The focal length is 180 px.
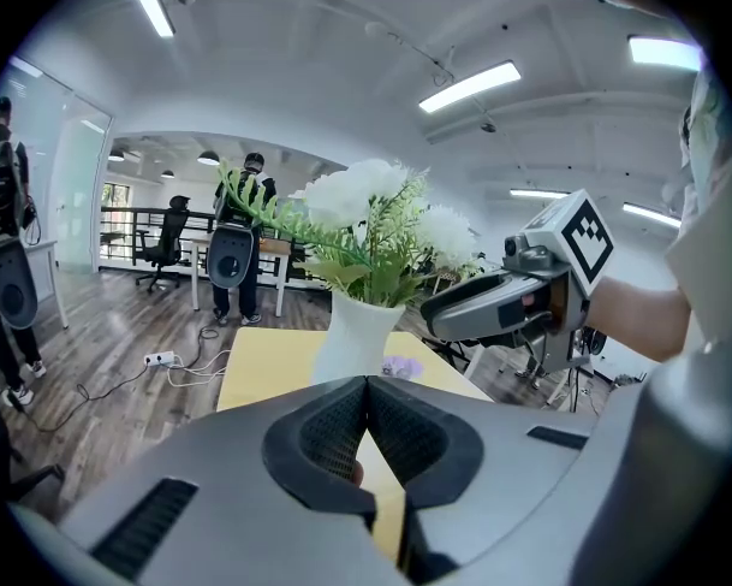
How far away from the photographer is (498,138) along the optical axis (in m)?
2.322

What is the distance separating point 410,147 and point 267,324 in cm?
408.6

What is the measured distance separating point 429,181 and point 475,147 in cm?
124.9

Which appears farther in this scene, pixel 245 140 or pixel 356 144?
pixel 356 144

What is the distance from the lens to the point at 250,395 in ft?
0.980

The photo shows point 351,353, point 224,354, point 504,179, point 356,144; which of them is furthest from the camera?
point 504,179

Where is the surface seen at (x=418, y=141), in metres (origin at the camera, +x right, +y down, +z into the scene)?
(1.127, -3.192, 3.091)

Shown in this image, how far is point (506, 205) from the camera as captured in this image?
13.657 feet

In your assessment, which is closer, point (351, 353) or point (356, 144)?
point (351, 353)

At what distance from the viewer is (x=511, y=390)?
1.762 meters

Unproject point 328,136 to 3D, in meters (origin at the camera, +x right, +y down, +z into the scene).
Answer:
(-0.619, -2.611, 2.439)

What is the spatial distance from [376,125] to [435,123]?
3.848ft

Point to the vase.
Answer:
(358, 331)

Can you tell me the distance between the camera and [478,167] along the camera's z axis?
11.345ft

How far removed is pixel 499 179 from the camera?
3.497 meters

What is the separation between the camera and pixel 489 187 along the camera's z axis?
4.010 metres

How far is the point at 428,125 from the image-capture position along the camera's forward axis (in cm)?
275.5

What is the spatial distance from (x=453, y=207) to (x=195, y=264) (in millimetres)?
5107
